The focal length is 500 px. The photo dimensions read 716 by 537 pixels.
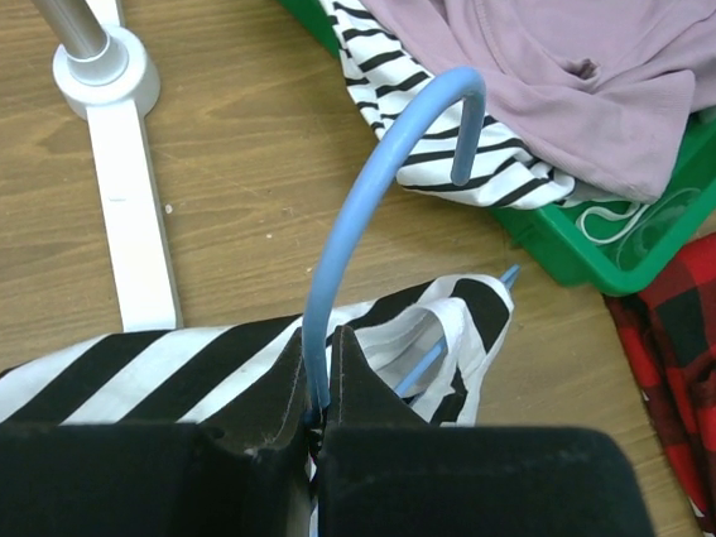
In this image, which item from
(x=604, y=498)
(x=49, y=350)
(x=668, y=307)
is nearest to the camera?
(x=604, y=498)

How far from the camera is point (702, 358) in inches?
12.16

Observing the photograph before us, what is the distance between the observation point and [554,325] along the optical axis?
1.063 feet

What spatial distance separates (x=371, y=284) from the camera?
314 millimetres

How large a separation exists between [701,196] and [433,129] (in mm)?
163

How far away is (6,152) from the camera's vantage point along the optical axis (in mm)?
303

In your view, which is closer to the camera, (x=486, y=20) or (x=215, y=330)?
(x=215, y=330)

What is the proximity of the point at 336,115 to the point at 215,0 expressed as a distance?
0.405ft

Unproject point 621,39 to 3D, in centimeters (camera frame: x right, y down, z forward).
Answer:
(18.2, -15.8, 34.5)

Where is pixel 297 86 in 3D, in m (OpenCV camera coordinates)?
(-0.042, -0.126, 0.342)

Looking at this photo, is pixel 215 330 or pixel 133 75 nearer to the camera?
pixel 215 330

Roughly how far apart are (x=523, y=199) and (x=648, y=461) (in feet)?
0.62

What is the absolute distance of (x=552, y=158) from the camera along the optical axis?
300mm

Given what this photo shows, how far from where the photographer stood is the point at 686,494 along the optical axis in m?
0.31

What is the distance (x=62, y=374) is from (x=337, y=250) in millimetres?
223

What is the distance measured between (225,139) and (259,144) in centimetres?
2.2

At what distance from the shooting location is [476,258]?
0.33m

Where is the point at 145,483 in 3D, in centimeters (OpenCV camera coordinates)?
(-1.4, 1.4, 3.1)

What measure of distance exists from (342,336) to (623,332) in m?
0.26

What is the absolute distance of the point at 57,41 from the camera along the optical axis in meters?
0.33

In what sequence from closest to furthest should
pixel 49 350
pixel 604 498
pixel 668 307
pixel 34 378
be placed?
1. pixel 604 498
2. pixel 34 378
3. pixel 49 350
4. pixel 668 307

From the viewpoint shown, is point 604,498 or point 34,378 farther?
point 34,378

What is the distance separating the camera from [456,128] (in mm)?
274
